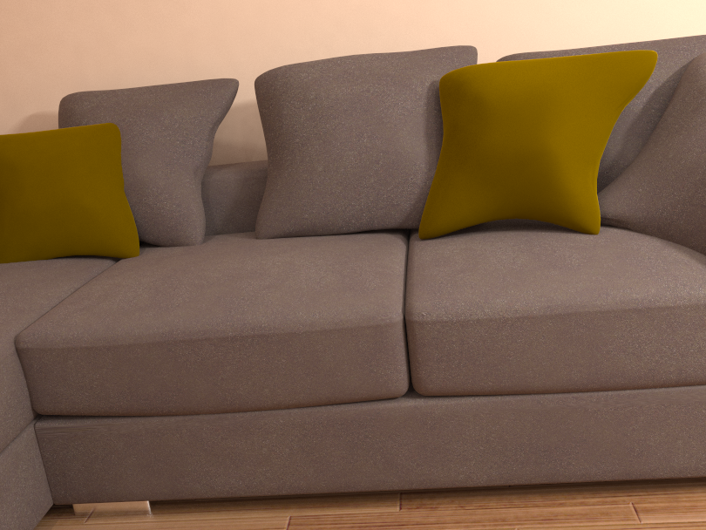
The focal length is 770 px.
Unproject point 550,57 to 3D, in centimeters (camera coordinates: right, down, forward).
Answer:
(59, -62, 236)

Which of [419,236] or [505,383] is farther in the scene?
[419,236]

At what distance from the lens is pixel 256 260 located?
225 centimetres

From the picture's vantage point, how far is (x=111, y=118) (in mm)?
2776

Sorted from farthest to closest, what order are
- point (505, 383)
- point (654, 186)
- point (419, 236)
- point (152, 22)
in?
point (152, 22) > point (419, 236) > point (654, 186) > point (505, 383)

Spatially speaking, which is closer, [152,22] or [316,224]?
[316,224]

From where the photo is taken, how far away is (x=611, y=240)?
81.1 inches

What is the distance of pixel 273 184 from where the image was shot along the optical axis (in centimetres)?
261

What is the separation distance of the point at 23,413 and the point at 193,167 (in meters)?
1.09

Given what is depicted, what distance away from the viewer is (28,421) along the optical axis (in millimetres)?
1988

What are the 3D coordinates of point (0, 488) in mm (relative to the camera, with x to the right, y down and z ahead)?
(-852, 540, 1837)

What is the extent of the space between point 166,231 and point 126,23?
999 mm

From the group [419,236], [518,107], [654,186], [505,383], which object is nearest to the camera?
[505,383]

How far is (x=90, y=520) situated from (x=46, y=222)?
3.34 ft

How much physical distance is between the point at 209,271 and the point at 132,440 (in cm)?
51

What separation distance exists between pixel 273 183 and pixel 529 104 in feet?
2.92

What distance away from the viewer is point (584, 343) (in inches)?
71.0

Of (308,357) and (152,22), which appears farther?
(152,22)

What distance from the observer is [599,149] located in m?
2.17

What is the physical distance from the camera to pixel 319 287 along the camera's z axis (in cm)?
200

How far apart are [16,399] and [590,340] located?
1413 millimetres

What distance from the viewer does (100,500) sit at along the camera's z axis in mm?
2057

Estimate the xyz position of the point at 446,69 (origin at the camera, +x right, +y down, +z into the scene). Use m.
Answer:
(0.31, -0.65, 2.58)
